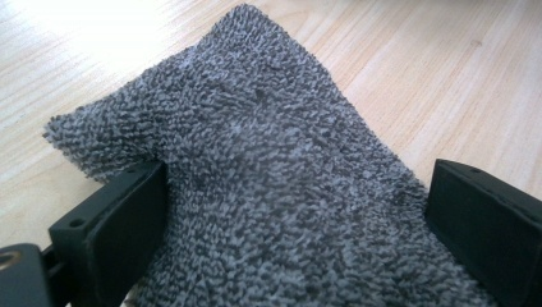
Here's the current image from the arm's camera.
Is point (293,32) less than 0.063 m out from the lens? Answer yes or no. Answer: No
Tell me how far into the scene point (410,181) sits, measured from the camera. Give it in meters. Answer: 0.091 m
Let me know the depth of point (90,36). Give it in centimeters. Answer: 14.9 cm
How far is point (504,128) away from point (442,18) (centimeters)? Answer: 7.8 cm
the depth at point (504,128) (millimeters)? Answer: 126 mm
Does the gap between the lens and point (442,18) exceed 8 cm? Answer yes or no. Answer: Yes
